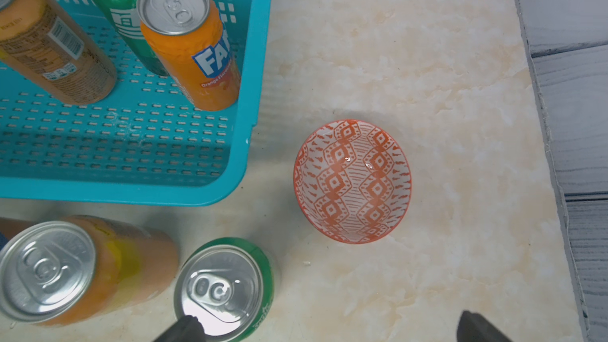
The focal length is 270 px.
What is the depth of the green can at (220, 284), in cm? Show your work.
Actual size ≈ 6.0 cm
Edge pixels: (190, 256), (261, 322)
Size in pixels = sqrt((261 - 190)^2 + (322 - 256)^2) = 97 px
Distance from the camera = focal length * actual size / size in pixels = 270 * 6.0 / 97 = 16.7 cm
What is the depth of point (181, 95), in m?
0.313
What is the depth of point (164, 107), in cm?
30.7
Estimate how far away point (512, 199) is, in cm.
33.5
